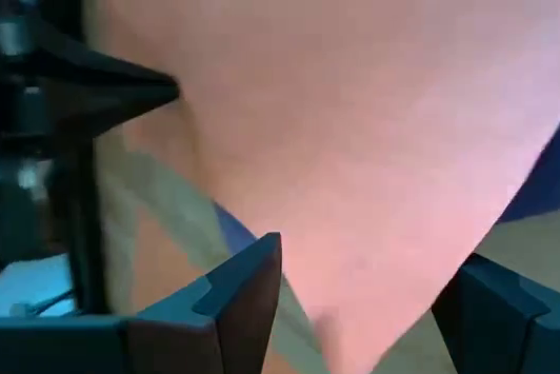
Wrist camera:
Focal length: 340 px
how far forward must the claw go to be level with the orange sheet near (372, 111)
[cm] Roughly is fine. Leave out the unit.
5
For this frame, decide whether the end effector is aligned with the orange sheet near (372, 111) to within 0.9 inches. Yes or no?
No.
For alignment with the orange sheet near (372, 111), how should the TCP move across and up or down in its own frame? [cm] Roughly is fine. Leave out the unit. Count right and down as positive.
1, -4
